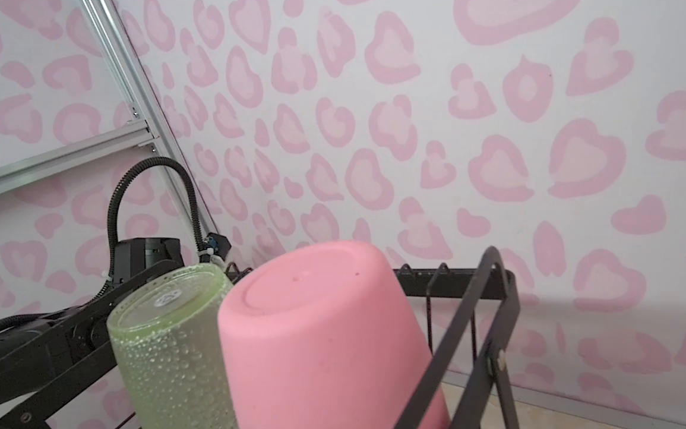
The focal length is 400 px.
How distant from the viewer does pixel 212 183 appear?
2.337 ft

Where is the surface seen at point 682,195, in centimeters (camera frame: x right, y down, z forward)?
(25.7, -1.3, 29.7)

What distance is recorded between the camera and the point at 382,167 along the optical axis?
18.37 inches

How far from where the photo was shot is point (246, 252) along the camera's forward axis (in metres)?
0.735

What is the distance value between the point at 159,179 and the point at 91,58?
0.197 meters

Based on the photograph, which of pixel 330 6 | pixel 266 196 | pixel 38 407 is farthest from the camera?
pixel 266 196

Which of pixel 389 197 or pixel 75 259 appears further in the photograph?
pixel 75 259

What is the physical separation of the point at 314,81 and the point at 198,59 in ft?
0.721

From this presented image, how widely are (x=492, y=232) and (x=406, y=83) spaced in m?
0.167

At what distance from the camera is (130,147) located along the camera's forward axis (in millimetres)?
672

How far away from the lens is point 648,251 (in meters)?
0.323

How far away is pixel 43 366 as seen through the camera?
0.262 meters

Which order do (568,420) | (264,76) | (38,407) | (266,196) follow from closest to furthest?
(38,407)
(568,420)
(264,76)
(266,196)

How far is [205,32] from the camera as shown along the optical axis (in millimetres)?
570

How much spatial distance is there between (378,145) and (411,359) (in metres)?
0.361

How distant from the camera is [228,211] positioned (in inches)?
28.20

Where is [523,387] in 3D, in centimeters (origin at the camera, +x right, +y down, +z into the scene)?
(21.4, 19.2, 45.0)

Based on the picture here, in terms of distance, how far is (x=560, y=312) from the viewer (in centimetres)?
39.1

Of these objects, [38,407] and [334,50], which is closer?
[38,407]

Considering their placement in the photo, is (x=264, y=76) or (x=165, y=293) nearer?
(x=165, y=293)

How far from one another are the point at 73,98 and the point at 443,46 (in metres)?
0.578

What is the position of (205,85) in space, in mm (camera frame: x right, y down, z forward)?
(-202, -176, 615)

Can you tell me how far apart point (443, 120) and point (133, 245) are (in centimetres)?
35.3
